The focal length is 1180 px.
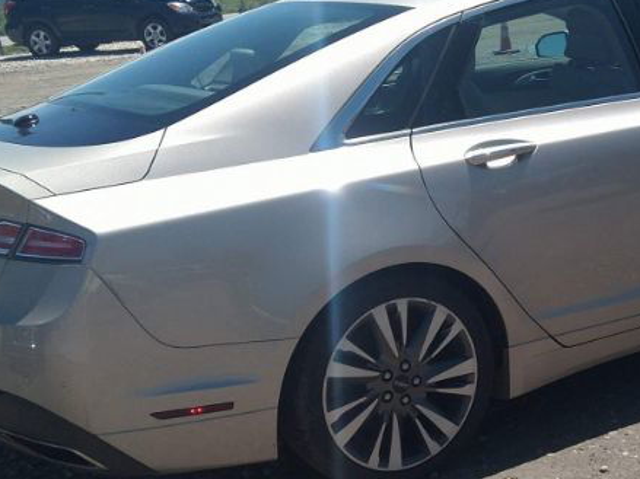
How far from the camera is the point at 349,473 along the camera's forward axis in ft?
12.3

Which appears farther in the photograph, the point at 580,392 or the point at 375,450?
the point at 580,392

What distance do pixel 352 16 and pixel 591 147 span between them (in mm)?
956

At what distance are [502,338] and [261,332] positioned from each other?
90 cm

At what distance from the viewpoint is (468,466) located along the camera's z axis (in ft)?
13.2

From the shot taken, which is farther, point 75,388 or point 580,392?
point 580,392

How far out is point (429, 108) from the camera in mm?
3931

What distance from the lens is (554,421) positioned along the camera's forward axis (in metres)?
4.32

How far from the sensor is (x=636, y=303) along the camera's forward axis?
417 cm

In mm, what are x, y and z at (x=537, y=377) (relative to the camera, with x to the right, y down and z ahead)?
(764, 486, 4075)

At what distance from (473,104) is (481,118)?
0.22 ft

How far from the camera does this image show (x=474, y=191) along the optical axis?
150 inches

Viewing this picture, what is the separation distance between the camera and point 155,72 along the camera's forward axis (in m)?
4.42

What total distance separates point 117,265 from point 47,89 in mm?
14311

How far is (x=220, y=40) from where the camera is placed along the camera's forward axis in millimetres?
4476

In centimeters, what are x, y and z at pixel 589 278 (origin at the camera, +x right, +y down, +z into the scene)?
(94, 13, 405)

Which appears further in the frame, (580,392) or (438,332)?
(580,392)

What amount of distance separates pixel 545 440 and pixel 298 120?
4.80 ft

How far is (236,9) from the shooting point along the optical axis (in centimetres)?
3537

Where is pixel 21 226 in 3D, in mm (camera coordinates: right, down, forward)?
(-848, -32, 3519)

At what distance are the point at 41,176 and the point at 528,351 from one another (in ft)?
5.49
